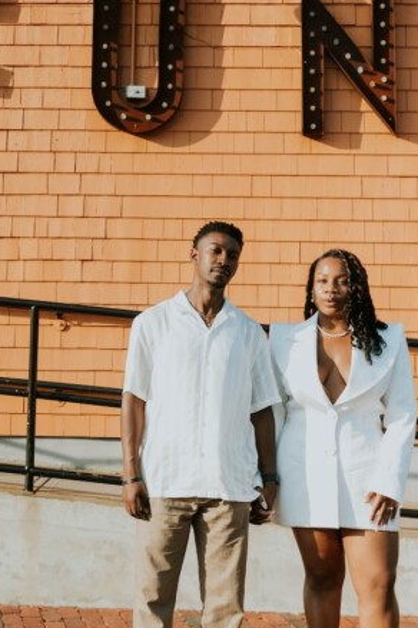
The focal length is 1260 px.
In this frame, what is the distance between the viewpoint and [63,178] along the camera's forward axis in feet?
23.8

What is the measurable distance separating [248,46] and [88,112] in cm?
101

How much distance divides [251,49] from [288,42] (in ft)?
0.73

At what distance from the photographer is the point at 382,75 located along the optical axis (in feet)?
23.5

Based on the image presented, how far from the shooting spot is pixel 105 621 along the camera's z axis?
5.99 meters

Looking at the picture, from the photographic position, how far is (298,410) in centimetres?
448

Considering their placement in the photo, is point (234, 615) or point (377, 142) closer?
point (234, 615)

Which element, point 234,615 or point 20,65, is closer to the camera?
point 234,615

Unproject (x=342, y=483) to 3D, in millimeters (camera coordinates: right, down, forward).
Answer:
(449, 566, 4407)

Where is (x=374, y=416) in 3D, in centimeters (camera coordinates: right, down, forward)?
(56, 34, 443)

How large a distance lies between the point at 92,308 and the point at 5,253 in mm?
1151

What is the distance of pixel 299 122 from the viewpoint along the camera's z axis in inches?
286

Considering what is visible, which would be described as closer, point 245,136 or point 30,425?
point 30,425

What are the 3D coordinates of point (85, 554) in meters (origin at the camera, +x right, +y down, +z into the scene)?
(-0.59, 1.13, 6.16)

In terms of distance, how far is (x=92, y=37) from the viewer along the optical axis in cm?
723

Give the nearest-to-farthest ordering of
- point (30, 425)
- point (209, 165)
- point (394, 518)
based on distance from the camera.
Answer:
1. point (394, 518)
2. point (30, 425)
3. point (209, 165)

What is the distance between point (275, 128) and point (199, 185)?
55cm

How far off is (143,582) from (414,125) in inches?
147

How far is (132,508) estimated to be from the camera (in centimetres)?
443

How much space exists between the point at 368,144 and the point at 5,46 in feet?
7.18

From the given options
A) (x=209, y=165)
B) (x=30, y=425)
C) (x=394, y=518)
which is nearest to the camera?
(x=394, y=518)

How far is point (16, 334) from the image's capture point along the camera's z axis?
7.27 metres

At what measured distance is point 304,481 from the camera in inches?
175
